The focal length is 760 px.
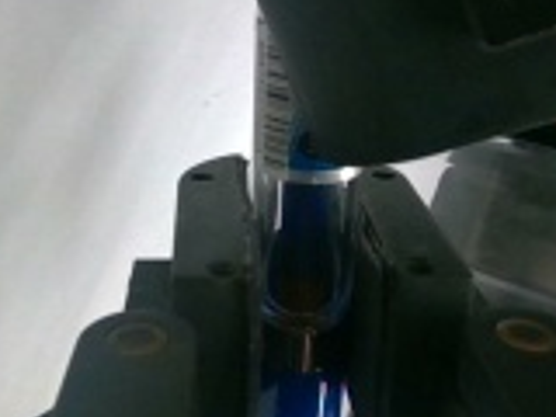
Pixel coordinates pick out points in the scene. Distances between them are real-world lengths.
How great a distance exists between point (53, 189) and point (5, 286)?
0.066 feet

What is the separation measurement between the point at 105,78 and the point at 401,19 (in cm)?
8.1

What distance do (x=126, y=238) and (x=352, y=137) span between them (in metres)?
0.099

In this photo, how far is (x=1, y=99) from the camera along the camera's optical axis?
122mm

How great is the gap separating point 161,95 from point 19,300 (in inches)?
2.09

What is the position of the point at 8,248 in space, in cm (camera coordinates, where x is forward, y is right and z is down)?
(13.5, -5.0, 0.7)

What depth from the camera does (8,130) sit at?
126 mm

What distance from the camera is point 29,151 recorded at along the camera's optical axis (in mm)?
132

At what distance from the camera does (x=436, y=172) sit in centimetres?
24.2

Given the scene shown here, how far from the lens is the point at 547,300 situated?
0.726 ft

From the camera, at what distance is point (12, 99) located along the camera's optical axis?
0.406 ft

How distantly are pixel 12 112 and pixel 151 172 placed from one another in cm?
4.8

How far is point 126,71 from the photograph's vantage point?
0.149 metres

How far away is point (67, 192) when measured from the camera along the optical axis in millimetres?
145

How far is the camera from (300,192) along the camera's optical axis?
87mm

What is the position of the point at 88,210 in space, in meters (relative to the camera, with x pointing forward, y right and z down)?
(0.153, -0.039, 0.000)

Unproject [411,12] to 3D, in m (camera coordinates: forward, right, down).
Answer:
(0.078, 0.013, -0.020)
